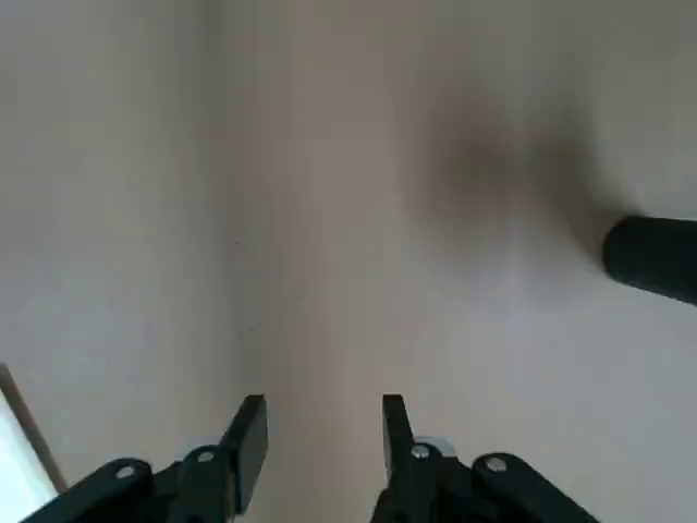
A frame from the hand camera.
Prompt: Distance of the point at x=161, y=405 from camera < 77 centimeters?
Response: Yes.

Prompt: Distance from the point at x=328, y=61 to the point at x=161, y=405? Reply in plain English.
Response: Between the point at x=161, y=405 and the point at x=328, y=61, the distance is 48.0 centimeters.

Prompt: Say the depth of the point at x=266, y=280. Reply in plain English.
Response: The camera's distance to the point at x=266, y=280 comes out to 52.9 centimeters.

